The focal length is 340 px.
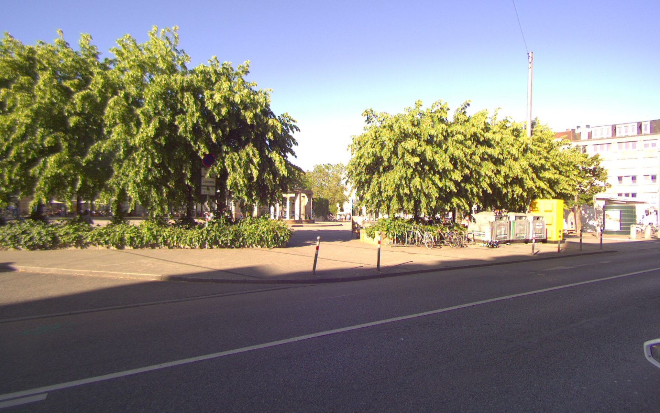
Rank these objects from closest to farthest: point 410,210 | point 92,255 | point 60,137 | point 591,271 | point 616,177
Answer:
point 591,271
point 92,255
point 60,137
point 410,210
point 616,177

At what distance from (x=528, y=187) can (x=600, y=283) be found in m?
13.0

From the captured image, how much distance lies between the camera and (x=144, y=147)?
11.8 meters

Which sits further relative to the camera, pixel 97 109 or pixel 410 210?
pixel 410 210

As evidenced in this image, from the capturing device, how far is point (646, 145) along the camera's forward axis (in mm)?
63257

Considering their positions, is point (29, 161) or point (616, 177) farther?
point (616, 177)

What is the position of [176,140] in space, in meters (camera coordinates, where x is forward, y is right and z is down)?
(12.63, -5.82, -2.46)

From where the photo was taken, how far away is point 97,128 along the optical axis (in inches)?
482

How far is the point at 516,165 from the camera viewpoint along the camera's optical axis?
17.9 metres

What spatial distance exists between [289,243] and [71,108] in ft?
30.3

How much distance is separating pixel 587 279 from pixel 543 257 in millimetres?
5397

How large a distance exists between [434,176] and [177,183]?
1133 centimetres

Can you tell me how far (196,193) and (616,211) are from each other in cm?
3584

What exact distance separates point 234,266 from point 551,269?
893 centimetres

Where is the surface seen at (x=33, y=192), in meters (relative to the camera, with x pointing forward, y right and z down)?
(11.53, -10.21, -0.53)

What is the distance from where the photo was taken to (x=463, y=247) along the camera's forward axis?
580 inches

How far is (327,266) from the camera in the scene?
964 centimetres

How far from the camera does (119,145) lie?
11391 mm

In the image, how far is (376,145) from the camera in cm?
1669

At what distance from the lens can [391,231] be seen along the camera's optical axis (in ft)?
52.0

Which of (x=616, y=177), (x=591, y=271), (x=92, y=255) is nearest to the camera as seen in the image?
(x=591, y=271)

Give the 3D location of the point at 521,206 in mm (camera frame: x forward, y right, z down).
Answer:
(20246, 11319, -125)
